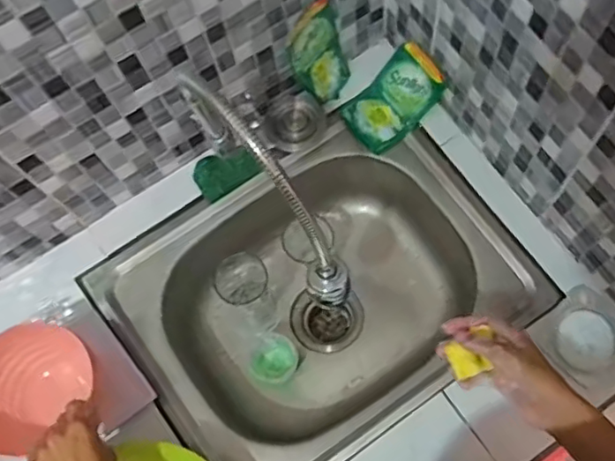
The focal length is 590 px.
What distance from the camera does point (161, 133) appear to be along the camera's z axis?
2.516 feet

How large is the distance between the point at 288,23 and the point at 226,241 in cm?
32.9

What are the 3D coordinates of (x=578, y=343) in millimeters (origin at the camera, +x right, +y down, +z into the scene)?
(332, 137, 682)

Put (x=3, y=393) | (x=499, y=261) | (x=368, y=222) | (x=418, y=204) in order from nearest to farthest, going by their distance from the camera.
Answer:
(x=3, y=393) < (x=499, y=261) < (x=418, y=204) < (x=368, y=222)

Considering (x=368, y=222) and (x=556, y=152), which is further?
(x=368, y=222)

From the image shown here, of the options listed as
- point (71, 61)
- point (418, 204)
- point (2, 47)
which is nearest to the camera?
point (2, 47)

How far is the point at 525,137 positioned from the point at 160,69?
0.422 metres

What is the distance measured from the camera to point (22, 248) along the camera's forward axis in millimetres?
783

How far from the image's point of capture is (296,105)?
832 mm

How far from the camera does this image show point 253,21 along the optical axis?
2.338ft

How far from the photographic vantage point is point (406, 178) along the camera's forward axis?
82.8cm

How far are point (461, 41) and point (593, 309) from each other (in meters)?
0.361

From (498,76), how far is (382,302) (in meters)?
0.381

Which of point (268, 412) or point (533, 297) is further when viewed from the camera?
point (268, 412)

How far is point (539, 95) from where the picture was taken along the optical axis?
0.627 meters

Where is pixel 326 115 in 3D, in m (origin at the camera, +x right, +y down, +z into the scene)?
(0.029, -0.158, 0.853)

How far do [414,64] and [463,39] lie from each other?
0.389ft

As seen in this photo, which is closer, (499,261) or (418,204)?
(499,261)

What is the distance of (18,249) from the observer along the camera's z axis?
78.3 centimetres

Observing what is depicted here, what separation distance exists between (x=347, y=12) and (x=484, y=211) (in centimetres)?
30.9

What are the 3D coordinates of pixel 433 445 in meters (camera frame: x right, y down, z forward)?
(0.160, 0.272, 0.705)

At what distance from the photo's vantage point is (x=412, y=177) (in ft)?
2.686

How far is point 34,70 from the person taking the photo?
1.976 ft
